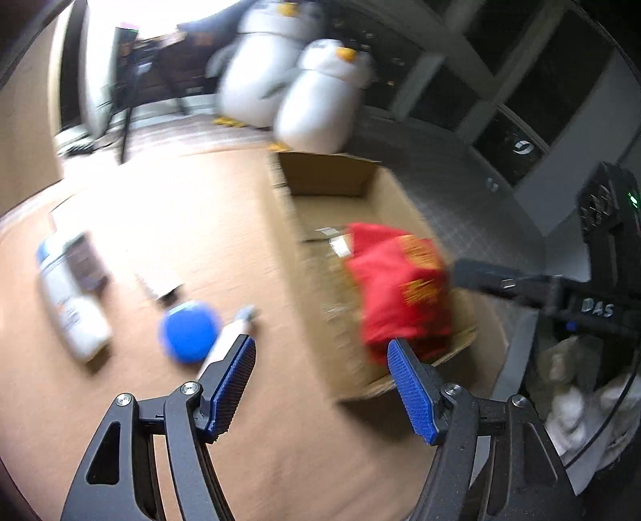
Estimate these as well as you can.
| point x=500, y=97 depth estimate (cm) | 89.9 |
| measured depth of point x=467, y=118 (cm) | 107.3 |
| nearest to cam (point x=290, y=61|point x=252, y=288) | point x=252, y=288 |
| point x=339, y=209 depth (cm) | 34.9 |
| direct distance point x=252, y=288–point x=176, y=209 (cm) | 13.7 |
